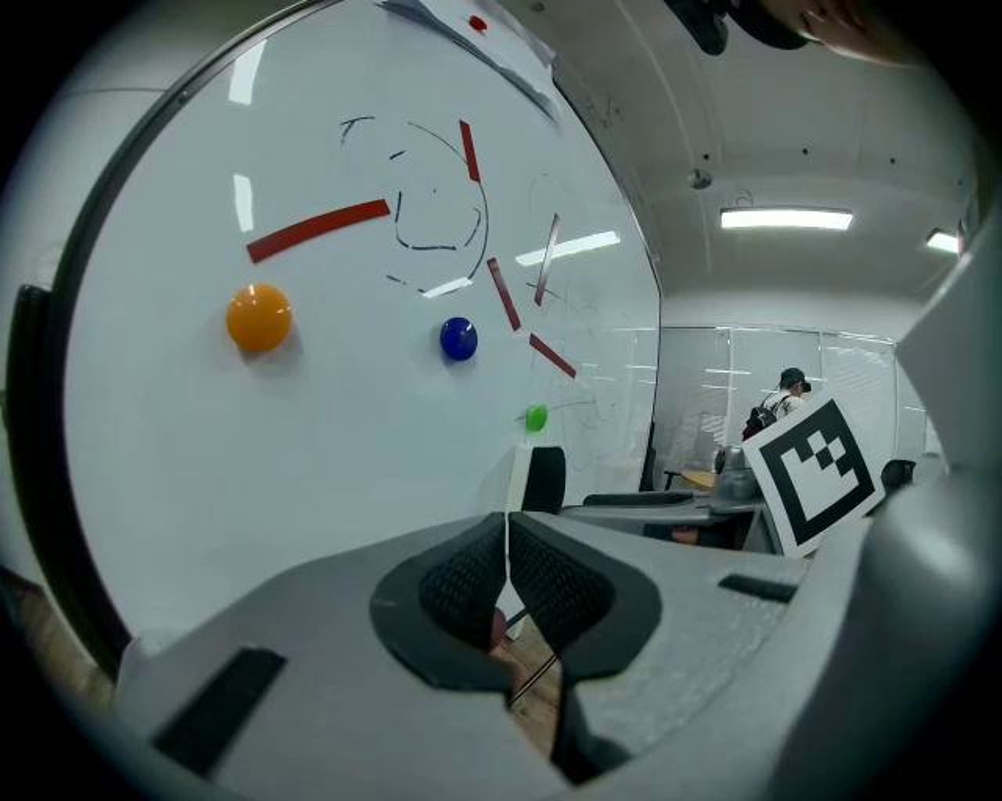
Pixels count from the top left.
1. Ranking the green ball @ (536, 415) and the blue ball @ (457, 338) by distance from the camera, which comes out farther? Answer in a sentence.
The green ball is more distant.
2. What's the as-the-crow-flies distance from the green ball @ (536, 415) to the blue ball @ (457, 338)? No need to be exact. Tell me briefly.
Roughly 4 in.
